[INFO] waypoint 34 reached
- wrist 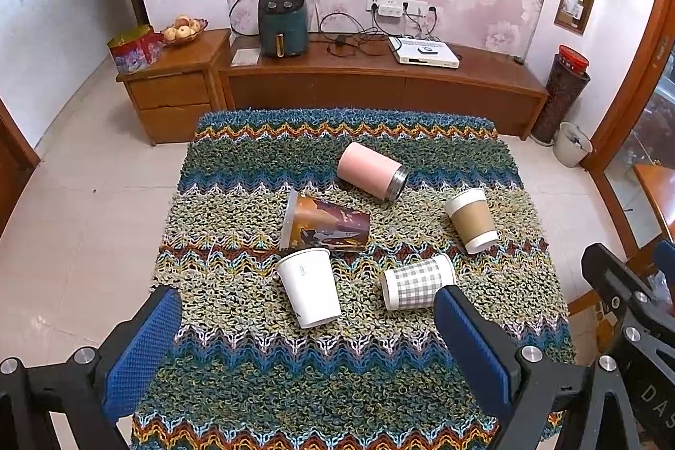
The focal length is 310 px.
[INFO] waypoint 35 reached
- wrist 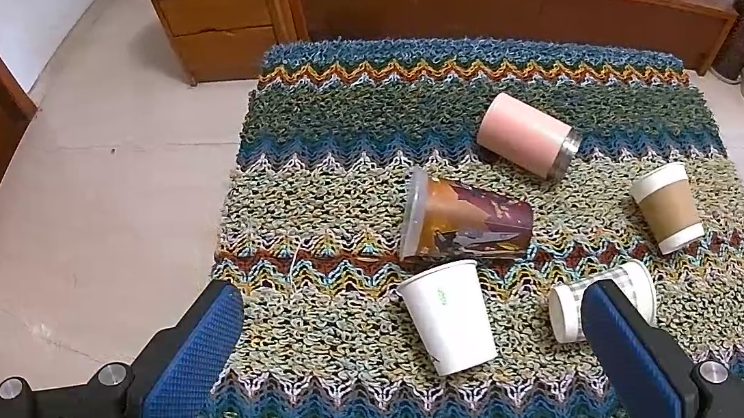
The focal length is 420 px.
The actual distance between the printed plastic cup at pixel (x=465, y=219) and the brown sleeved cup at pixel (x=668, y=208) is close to 22 cm.
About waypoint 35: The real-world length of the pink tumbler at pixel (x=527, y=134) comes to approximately 10 cm.
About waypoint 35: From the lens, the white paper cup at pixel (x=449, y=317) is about 31 cm away.
